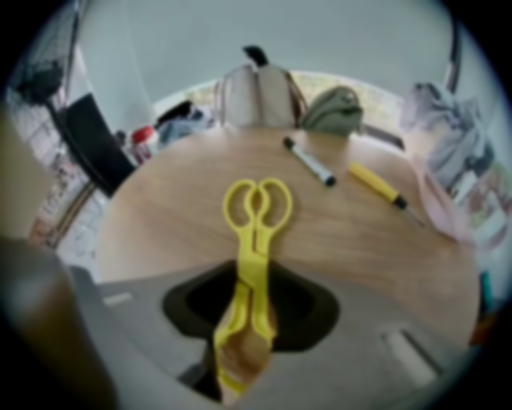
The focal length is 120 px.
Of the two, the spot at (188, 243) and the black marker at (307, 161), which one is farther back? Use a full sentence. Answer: Comparing the spot at (188, 243) with the black marker at (307, 161), the object at greater depth is the black marker at (307, 161).
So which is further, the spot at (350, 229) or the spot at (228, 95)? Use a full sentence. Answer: Comparing how far the spot at (350, 229) and the spot at (228, 95) are from the camera, the farther is the spot at (228, 95).
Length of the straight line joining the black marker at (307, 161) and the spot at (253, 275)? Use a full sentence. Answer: The actual distance between the black marker at (307, 161) and the spot at (253, 275) is close to 180mm.
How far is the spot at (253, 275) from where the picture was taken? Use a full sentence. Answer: In camera coordinates, the spot at (253, 275) has a depth of 102mm.
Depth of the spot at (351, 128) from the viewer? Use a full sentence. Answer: The camera's distance to the spot at (351, 128) comes out to 236mm.
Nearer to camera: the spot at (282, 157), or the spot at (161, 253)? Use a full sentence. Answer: Measured from the camera, the closer of the spot at (282, 157) and the spot at (161, 253) is the spot at (161, 253).
